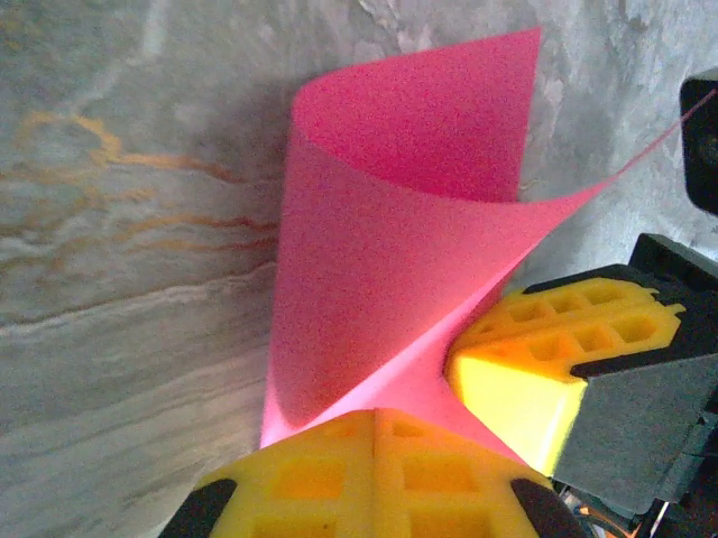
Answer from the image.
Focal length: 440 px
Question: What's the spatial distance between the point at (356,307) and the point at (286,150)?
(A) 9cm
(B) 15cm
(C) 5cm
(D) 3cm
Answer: (D) 3cm

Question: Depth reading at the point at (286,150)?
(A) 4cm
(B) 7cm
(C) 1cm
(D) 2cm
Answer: (B) 7cm

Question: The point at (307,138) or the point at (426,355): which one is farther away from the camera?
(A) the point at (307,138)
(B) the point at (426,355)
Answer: (B) the point at (426,355)

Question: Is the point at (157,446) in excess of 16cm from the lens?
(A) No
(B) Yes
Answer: (A) No

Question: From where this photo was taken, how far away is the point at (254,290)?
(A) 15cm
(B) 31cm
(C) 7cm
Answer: (C) 7cm

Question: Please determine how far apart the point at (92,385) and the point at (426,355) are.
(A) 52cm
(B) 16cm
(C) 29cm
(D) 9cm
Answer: (D) 9cm

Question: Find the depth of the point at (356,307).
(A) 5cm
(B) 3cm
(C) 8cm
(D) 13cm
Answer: (C) 8cm

